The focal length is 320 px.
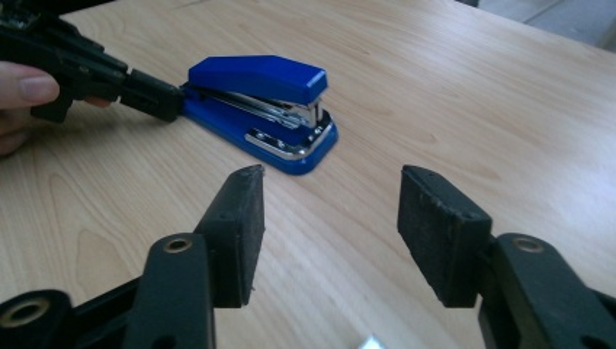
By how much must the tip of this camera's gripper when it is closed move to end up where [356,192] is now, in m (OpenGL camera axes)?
(0.023, -0.006, -0.093)

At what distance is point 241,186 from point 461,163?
18.6 cm

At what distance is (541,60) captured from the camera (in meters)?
0.31

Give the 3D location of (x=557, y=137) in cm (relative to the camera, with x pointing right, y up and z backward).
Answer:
(19.1, 2.8, -23.9)

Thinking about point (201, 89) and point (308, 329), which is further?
point (201, 89)

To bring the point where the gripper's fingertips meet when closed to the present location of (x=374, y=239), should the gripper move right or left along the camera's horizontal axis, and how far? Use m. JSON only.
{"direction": "right", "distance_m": 0.030}

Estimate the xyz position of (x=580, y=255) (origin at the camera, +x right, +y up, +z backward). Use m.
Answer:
(0.154, -0.046, -0.177)

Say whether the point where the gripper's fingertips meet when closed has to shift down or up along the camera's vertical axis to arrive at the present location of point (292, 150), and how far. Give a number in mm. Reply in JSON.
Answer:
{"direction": "up", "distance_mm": 22}

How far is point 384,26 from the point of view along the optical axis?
14.02 inches

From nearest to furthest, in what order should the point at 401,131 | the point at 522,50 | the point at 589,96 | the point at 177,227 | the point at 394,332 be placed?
1. the point at 394,332
2. the point at 177,227
3. the point at 401,131
4. the point at 589,96
5. the point at 522,50

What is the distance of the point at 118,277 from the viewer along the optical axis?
0.555 feet

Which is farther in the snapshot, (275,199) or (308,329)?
(275,199)

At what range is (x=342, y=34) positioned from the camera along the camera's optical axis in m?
0.34

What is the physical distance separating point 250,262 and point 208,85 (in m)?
0.19

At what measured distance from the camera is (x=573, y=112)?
0.847 ft

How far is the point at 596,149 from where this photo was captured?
0.759 feet

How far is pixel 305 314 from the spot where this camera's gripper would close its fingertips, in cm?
7.8

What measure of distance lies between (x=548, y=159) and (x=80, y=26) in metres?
0.48

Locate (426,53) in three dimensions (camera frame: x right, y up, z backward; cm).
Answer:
(12.1, 12.3, -31.9)

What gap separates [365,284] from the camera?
167 millimetres

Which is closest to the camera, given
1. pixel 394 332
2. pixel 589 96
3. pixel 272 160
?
pixel 394 332

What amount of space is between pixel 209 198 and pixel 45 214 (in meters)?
0.10

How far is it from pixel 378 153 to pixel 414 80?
4.06 inches

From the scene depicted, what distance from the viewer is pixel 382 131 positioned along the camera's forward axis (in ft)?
0.80

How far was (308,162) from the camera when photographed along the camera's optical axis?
21.2cm

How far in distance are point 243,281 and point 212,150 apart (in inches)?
6.70

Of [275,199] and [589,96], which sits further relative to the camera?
[589,96]
